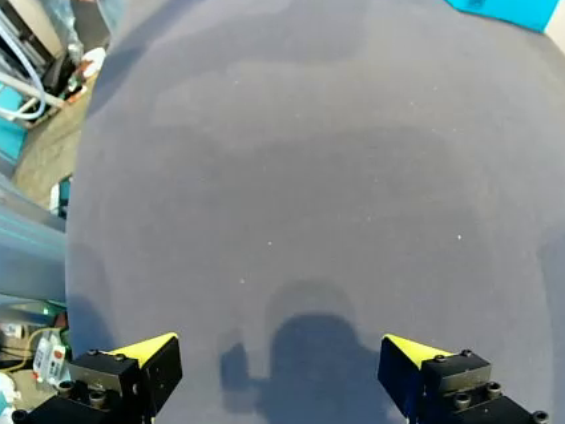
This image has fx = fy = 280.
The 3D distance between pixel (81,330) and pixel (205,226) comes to 0.18 m.
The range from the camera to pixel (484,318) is 0.18 m.
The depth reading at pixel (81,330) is 0.22 m.
